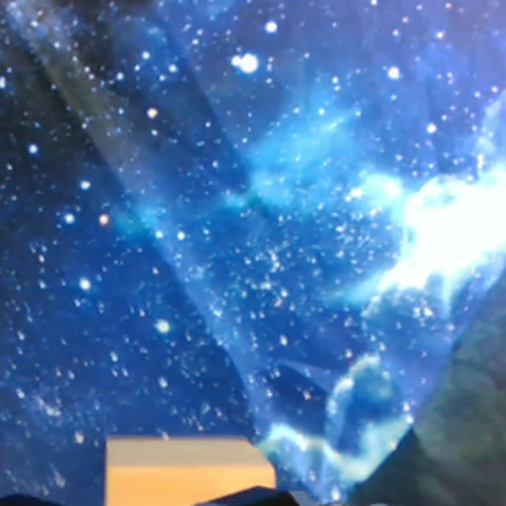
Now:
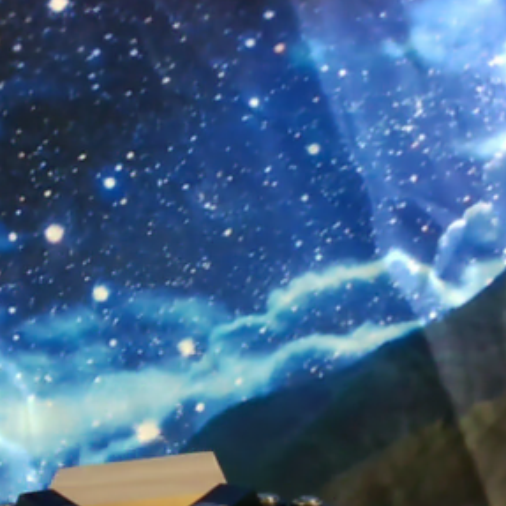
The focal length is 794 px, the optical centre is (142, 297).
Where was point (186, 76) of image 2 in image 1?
[1, 268]
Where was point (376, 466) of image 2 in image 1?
out of view
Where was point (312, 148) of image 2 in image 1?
[162, 326]
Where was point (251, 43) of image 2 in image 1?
[71, 218]
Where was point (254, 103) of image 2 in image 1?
[86, 285]
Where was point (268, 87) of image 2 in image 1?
[99, 264]
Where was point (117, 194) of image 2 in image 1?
out of view
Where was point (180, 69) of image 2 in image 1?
out of view
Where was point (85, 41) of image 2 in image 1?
out of view
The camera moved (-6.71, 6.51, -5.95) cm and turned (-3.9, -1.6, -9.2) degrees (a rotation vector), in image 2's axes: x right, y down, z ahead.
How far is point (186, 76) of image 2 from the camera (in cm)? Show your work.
Match in image 1: (1, 268)
Lens distortion: small
With the camera's turn undone = (1, 268) rotated by (3.9, 1.6, 9.2) degrees = (34, 194)
Shift in x = 34 - 186 = -152 px
Pixels from centre = 34 - 142 = -108 px
Depth = (focal length × move right - pixels from centre × move ahead) / shift = (794 × (-6.71) - (-108) × (-5.95)) / (-152) = (-5327.74 - 642.6) / (-152) = -5970.34 / (-152) = 39.3 cm
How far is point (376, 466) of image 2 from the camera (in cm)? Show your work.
Match in image 1: out of view, so can't triangulate
Estimated depth ≈ 40.9 cm
